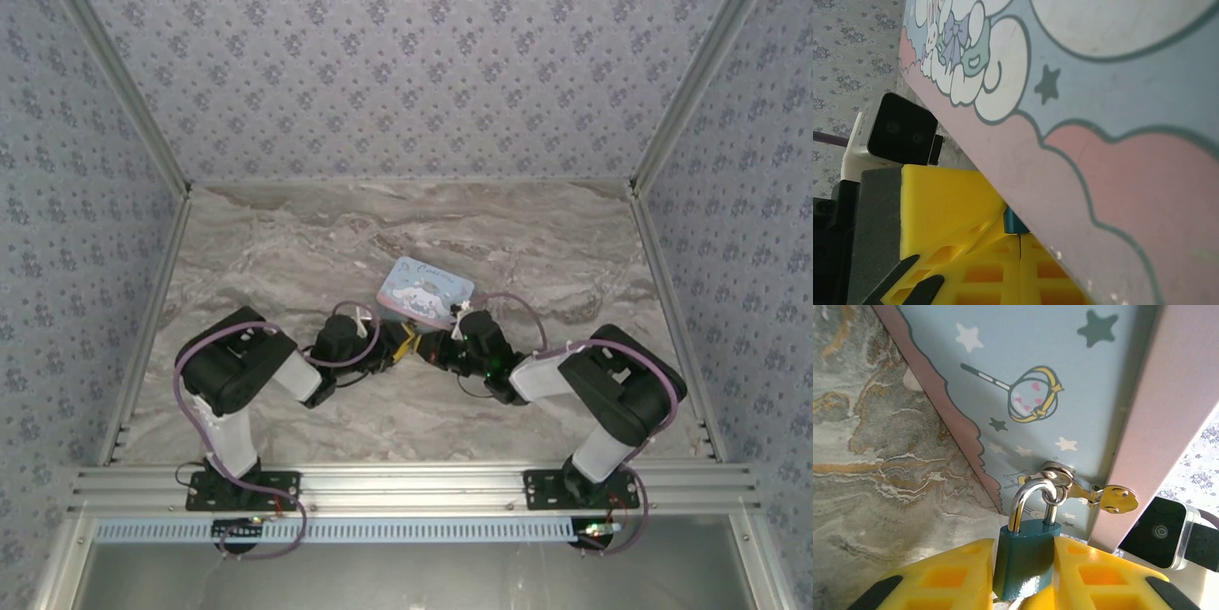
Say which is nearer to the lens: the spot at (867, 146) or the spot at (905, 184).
the spot at (905, 184)

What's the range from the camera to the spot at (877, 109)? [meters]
0.147 meters

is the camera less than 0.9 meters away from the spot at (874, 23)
yes

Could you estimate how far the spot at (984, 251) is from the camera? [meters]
0.077 meters

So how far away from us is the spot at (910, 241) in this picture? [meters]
0.081 meters

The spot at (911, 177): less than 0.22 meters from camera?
yes

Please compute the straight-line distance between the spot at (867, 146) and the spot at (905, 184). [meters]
0.069 meters

